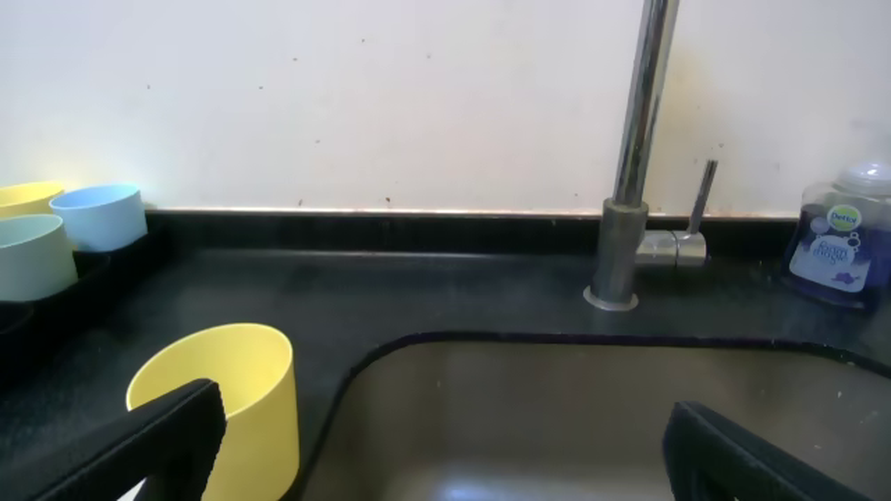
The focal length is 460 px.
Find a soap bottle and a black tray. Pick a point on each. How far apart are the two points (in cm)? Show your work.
Soap bottle: pixel (837, 263), depth ≈ 39.3 cm
Black tray: pixel (42, 322), depth ≈ 34.9 cm
Gap across the image ≈ 65.3 cm
Depth gap = 39.3 - 34.9 = 4.4 cm
Distance = sqrt(gap across the image^2 + depth gap^2) = sqrt(65.3^2 + 4.4^2) = 65.4 cm
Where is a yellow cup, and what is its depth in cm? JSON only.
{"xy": [237, 354], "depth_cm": 27.1}
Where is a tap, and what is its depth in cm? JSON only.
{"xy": [632, 245], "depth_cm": 38.4}
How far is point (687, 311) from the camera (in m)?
0.392
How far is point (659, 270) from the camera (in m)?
0.450
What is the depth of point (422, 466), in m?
0.276
